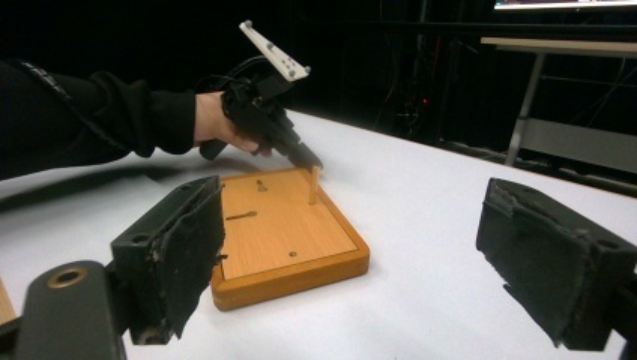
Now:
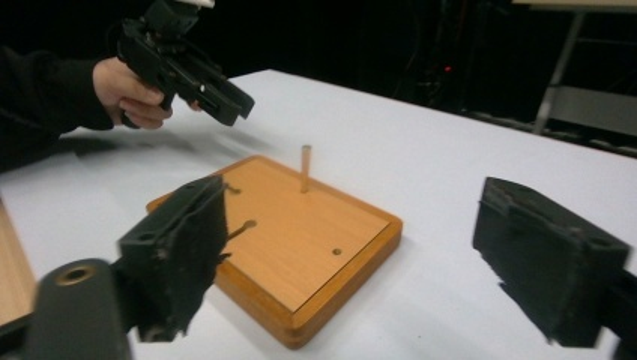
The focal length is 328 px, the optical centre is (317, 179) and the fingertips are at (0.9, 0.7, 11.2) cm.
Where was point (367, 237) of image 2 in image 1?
[326, 253]
